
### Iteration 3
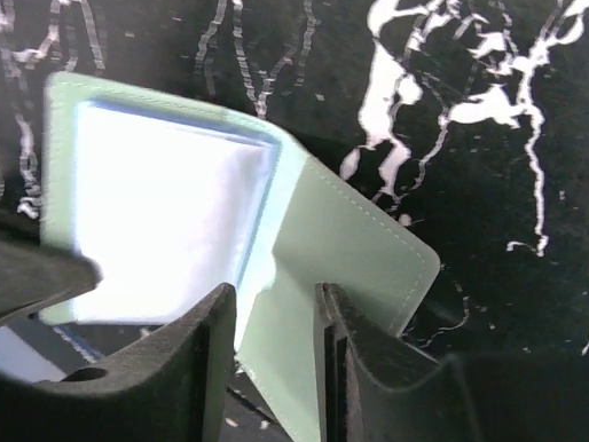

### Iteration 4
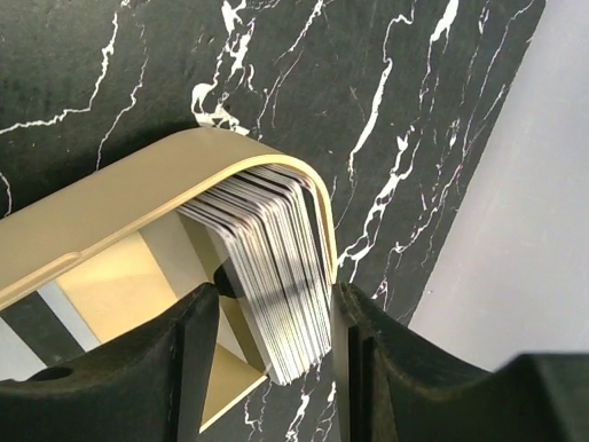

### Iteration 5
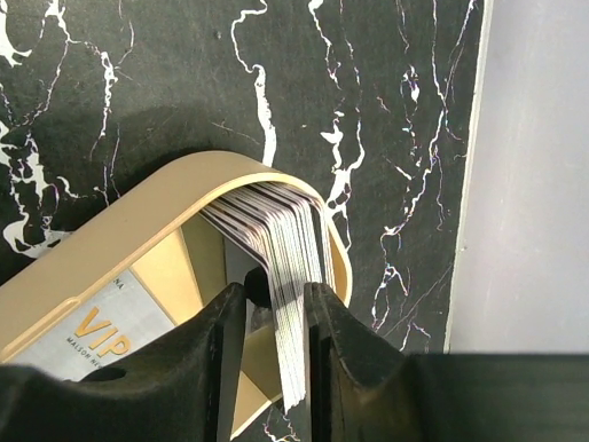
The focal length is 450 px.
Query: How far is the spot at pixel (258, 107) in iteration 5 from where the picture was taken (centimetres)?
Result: 18.5 cm.
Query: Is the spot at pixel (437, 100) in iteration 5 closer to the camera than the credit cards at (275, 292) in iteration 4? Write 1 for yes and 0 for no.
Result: 0

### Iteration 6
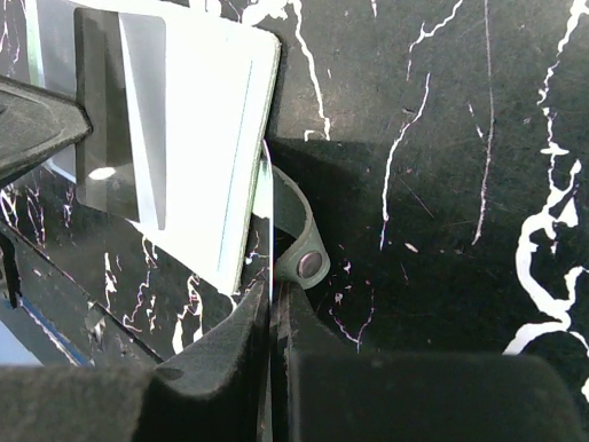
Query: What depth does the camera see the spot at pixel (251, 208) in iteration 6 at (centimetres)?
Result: 17.1 cm.

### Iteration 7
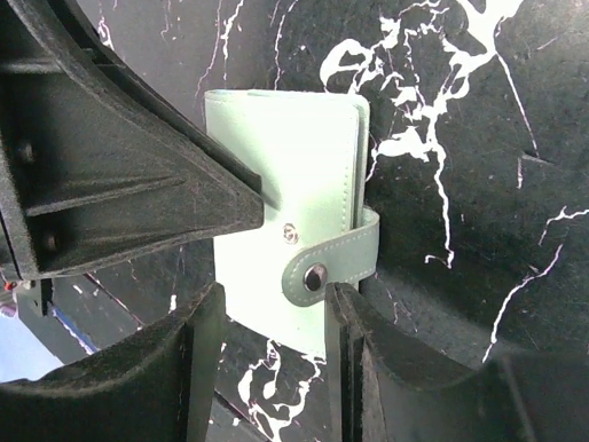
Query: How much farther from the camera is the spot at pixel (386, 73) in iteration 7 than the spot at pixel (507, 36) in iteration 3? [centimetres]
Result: 3.9 cm.
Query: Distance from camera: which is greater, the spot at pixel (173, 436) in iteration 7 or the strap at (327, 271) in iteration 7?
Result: The strap at (327, 271) in iteration 7.
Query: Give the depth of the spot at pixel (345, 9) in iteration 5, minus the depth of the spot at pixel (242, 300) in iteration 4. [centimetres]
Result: 5.0 cm.
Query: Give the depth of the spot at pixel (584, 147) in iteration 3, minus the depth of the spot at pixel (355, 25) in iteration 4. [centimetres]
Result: -8.0 cm.
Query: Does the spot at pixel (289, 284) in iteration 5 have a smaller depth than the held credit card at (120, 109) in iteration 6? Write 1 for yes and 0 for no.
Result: 1
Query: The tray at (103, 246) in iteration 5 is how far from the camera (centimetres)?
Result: 13.8 cm.
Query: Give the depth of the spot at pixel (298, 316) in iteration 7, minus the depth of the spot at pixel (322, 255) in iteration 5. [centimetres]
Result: 4.2 cm.
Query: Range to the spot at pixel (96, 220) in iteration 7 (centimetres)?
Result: 15.2 cm.
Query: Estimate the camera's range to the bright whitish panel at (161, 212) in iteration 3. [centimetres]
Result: 17.0 cm.
